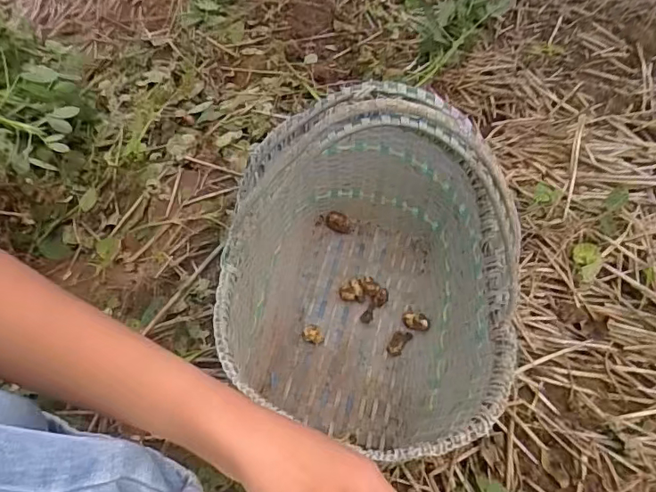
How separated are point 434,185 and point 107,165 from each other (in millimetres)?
518

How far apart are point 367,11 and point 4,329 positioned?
85.8 cm

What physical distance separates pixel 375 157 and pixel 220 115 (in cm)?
35.6

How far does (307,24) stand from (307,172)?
1.420ft

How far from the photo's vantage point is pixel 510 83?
77.3cm

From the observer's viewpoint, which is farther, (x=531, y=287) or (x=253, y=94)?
(x=253, y=94)

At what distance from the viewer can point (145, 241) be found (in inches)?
25.54

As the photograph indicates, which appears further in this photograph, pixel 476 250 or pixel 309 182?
pixel 309 182

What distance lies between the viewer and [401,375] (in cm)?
54.9

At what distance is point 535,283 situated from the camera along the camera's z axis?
2.001 feet

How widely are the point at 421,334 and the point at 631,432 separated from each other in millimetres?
252

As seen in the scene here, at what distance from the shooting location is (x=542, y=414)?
55.4 centimetres

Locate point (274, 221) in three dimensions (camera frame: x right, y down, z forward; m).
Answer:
(-0.061, -0.028, 0.562)

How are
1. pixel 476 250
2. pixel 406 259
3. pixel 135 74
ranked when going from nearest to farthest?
pixel 476 250, pixel 406 259, pixel 135 74

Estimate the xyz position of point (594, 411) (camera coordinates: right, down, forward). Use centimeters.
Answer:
(30.0, 18.6, 56.0)

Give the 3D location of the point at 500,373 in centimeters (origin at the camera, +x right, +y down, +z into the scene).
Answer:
(13.9, 10.2, 40.1)

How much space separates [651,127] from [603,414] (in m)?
0.427

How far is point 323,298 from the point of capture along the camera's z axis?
0.586 metres

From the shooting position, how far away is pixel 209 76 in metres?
0.882

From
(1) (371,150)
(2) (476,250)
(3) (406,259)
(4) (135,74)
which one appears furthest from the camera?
(4) (135,74)

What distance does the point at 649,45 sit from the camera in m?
0.842

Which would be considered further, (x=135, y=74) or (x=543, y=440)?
(x=135, y=74)

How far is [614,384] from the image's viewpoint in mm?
581
